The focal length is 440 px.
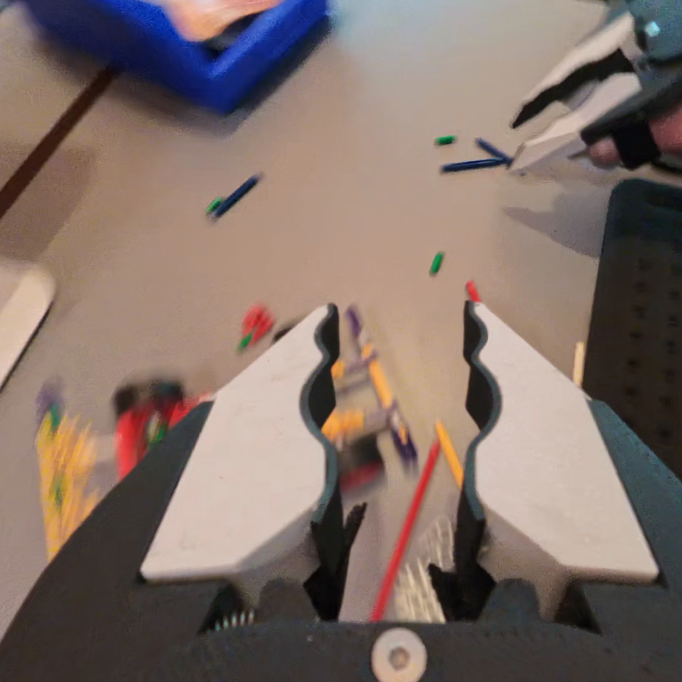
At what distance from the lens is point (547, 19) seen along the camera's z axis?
1.496ft

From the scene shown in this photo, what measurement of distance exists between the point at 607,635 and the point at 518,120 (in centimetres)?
38.0

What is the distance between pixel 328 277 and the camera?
359 millimetres

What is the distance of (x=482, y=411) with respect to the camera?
99 millimetres

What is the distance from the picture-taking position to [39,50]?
1.723ft

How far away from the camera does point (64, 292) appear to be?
388 millimetres

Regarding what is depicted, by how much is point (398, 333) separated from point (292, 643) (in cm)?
28.6

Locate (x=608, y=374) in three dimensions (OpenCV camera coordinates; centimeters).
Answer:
(18.2, 2.3, 27.2)

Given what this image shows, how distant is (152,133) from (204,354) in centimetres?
24.2

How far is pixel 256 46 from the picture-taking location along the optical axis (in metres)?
0.415

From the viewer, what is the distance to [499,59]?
439 millimetres

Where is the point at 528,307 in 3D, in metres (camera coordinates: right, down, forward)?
(0.147, -0.025, 0.321)

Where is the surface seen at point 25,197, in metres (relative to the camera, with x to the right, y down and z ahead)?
(-0.269, -0.124, 0.437)

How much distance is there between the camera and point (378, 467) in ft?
0.877

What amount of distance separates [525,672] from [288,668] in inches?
1.02

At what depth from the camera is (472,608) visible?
24.4 cm
